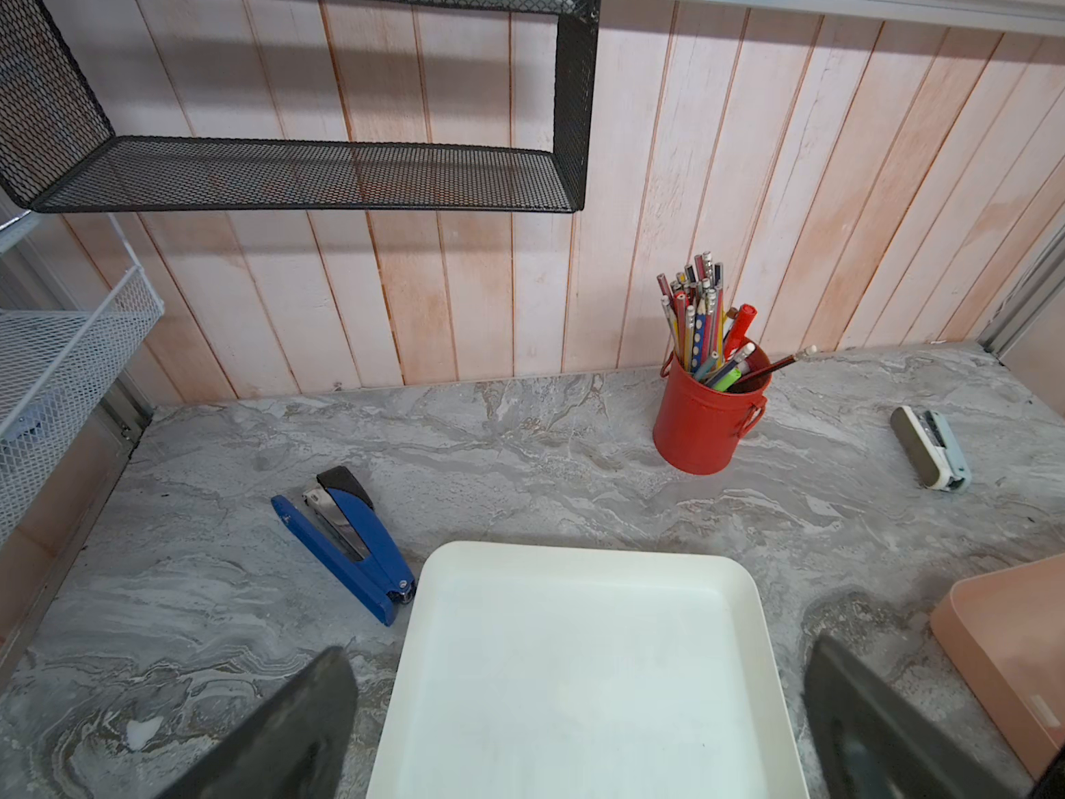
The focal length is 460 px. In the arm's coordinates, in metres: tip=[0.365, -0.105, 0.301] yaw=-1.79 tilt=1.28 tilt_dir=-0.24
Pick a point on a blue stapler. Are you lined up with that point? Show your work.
Blue stapler: pixel (343, 542)
Spot straight below the gripper: below the image
Offset right in the image ≈ -0.179 m
Offset up in the image ≈ 0.166 m
Image right, in the arm's axes = (cos(yaw), sin(yaw)) = (cos(-1.79), sin(-1.79)) = (-0.217, -0.976)
Image up, in the arm's axes = (-sin(yaw), cos(yaw)) = (0.976, -0.217)
Move = offset right · image right + offset up · image up = -0.179 · (-0.217, -0.976) + 0.166 · (0.976, -0.217) = (0.201, 0.139) m
Goal = tip + move = (0.365, -0.105) + (0.201, 0.139) = (0.566, 0.034) m
Length of the move = √(0.201² + 0.139²) = 0.244 m
Lined up (within 0.02 m)? 0.244 ≥ 0.02, so no
